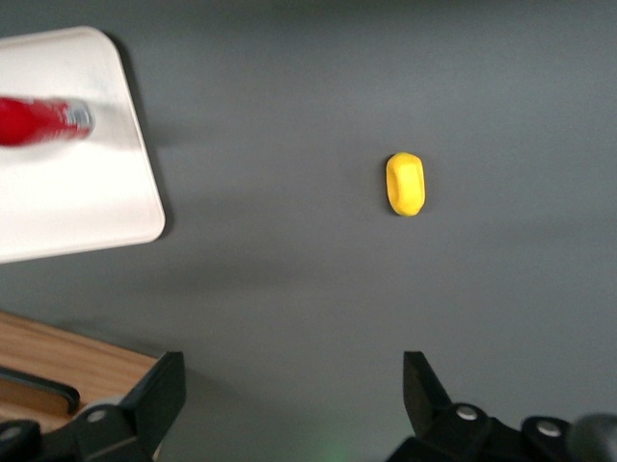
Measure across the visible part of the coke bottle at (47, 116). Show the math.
Actual size ≈ 4.6 cm
Endpoints: (47, 99), (47, 141)
Size in pixels = 141 − 99 = 42 px
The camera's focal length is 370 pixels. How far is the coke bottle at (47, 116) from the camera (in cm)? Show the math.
Distance = focal length × actual size ÷ size in pixels = 370 × 4.6 ÷ 42 = 40.5 cm
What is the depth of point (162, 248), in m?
0.524
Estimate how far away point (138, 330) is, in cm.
56.7
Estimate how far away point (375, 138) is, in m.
0.479
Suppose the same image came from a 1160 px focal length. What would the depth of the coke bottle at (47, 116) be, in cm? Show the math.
Distance = focal length × actual size ÷ size in pixels = 1160 × 4.6 ÷ 42 = 127.0 cm
